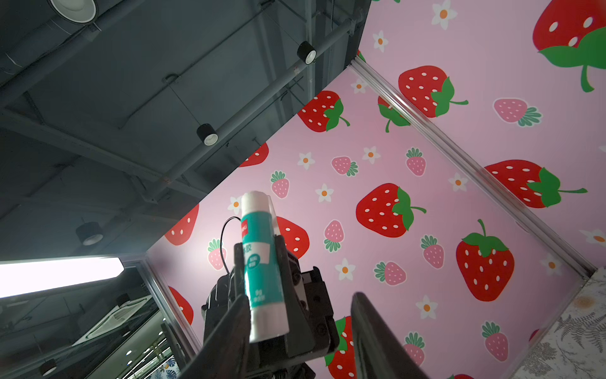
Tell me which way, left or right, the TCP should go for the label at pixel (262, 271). From what I can see, left.
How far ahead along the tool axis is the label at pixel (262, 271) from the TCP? About 15 mm along the axis.
